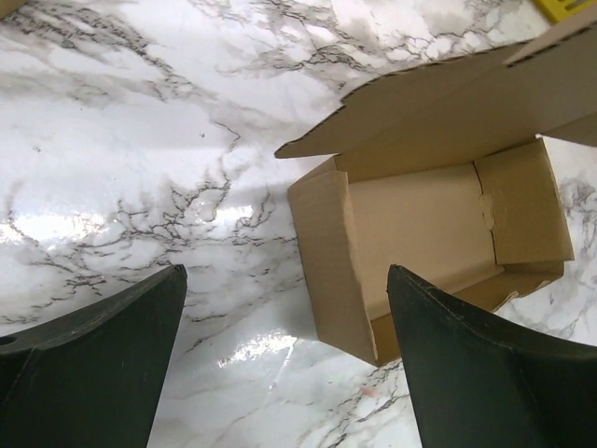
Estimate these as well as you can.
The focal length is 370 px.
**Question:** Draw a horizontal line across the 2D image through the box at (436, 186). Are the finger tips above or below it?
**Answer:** The finger tips appear below the box at (436, 186) in the 2D image.

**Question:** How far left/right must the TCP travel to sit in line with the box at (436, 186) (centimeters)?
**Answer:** About 11 centimeters right, I think.

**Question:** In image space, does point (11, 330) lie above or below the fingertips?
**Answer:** Point (11, 330) appears below the fingertips in the picture.

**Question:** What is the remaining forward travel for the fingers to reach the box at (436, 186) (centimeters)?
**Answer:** Still 12 centimeters.

